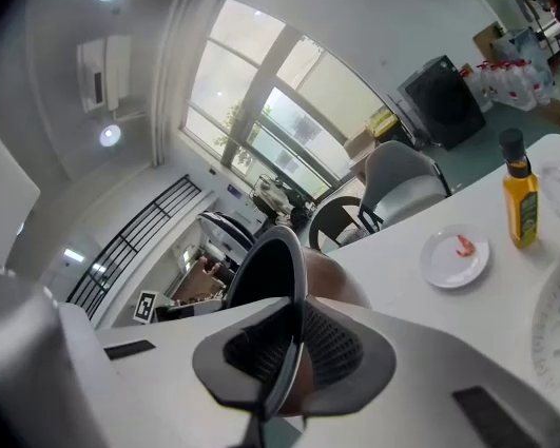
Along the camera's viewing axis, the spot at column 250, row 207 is 5.24 m out.
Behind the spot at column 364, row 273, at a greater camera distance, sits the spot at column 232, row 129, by 3.37 m.
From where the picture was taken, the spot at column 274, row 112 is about 3.10 m away.
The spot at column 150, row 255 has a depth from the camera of 3.91 m.
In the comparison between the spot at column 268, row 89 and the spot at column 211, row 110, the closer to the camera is the spot at column 268, row 89.
